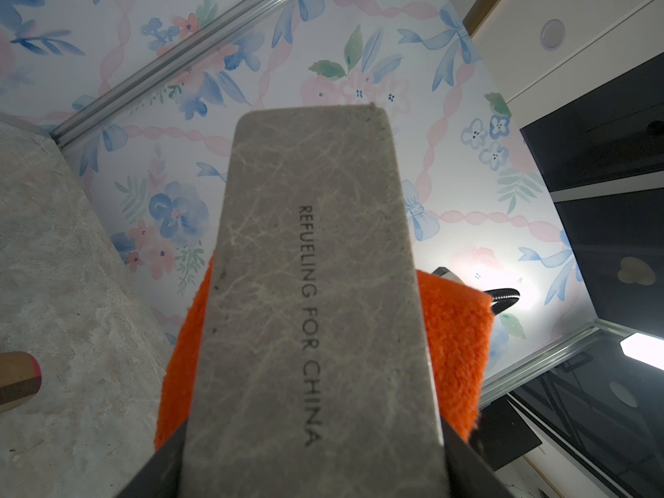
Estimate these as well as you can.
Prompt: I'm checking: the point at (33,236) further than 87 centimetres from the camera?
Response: No

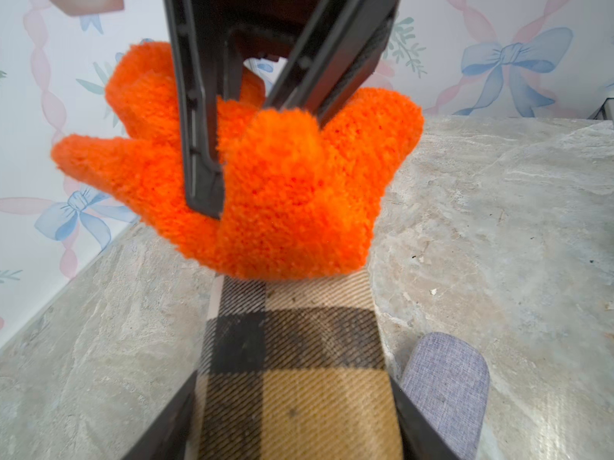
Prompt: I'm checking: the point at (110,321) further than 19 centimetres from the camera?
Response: Yes

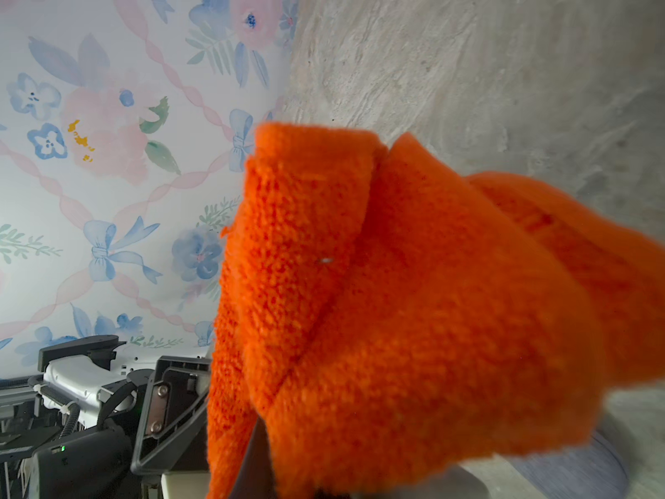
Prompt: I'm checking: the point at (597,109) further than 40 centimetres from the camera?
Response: No

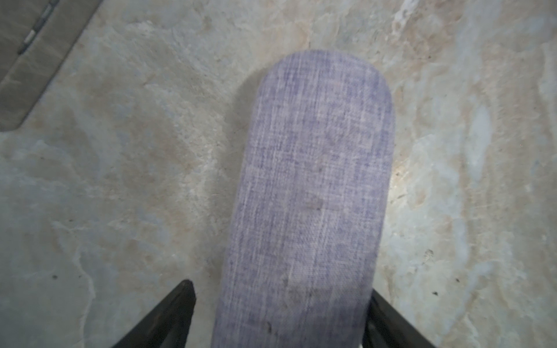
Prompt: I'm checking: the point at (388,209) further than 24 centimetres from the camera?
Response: No

